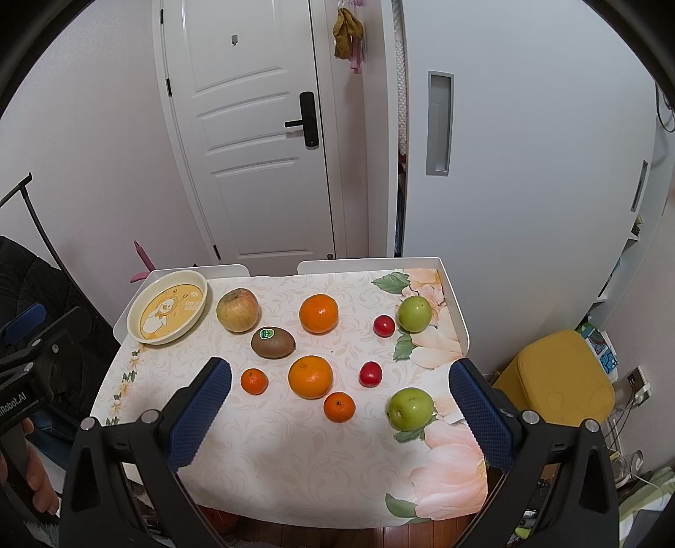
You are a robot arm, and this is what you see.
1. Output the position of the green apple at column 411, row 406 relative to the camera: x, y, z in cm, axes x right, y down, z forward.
(7.9, 12.9, 25.3)
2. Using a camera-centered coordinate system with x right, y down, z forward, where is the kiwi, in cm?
(-9.2, 7.9, 35.0)
